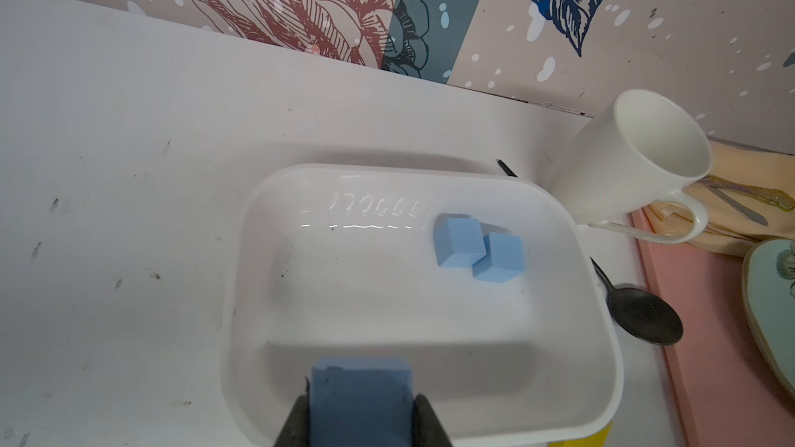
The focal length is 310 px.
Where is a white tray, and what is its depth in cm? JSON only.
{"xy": [341, 285], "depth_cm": 24.9}
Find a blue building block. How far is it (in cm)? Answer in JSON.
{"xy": [461, 250], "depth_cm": 24.7}
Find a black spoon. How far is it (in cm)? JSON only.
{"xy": [642, 312], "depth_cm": 27.2}
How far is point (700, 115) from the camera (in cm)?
42.1
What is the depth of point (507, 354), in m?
0.250
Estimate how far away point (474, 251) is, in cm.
24.8
